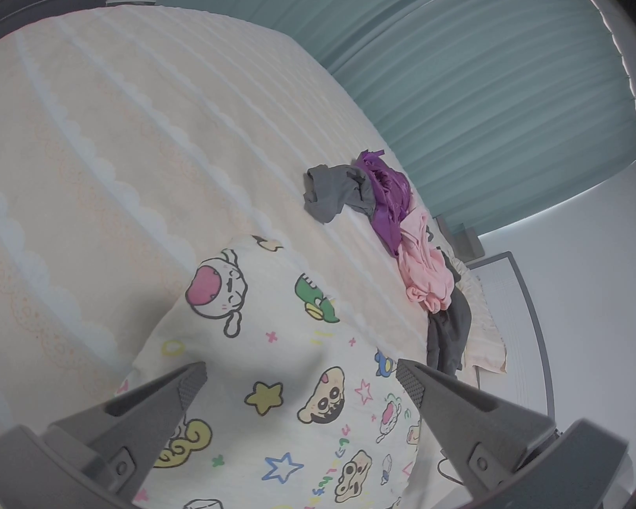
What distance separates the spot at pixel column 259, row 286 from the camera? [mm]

119 millimetres

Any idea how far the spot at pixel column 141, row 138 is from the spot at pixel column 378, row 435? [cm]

34.2 centimetres

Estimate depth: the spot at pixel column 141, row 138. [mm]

120 millimetres

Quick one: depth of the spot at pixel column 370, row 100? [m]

1.129 metres

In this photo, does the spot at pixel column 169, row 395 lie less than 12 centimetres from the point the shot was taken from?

Yes

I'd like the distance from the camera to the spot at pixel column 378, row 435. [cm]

14.7 centimetres

